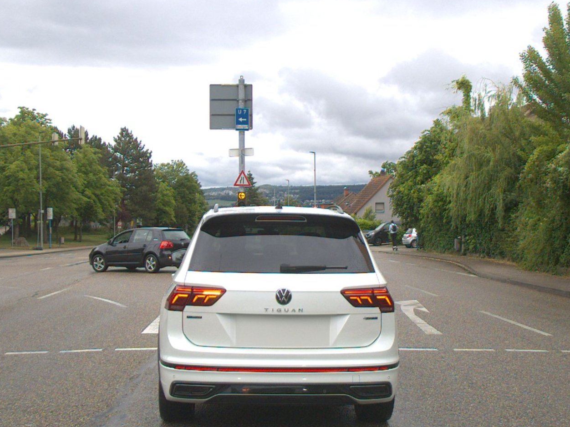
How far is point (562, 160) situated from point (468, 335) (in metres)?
11.1

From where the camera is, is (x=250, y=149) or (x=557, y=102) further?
(x=250, y=149)

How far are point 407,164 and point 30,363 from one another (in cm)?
4086

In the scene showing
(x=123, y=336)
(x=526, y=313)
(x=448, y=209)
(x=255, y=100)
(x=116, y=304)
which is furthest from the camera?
(x=448, y=209)

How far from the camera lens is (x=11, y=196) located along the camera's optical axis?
56.3 metres

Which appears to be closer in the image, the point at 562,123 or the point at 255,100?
the point at 562,123

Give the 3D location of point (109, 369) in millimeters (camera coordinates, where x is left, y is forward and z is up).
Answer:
(1869, 7765, -1575)

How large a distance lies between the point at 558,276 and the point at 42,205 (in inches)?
1792

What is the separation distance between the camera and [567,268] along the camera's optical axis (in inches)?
916

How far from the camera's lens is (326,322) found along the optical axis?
4.95 meters

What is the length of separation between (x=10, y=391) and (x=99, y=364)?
4.40ft

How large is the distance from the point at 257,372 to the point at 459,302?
1091 cm

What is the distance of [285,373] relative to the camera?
4871 millimetres

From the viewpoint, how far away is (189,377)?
190 inches

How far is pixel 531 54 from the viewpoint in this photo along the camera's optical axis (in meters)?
22.8

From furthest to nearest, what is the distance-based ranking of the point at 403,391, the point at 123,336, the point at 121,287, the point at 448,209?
the point at 448,209, the point at 121,287, the point at 123,336, the point at 403,391

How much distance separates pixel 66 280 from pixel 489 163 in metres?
19.3

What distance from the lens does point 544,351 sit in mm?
9161

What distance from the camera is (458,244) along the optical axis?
129ft

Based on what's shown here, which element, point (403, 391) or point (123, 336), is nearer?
point (403, 391)

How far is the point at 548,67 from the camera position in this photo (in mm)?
22716

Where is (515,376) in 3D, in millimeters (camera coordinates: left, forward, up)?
(-2403, 7679, -1618)

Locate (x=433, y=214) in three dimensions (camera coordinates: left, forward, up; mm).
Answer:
(-8287, 41273, -67)
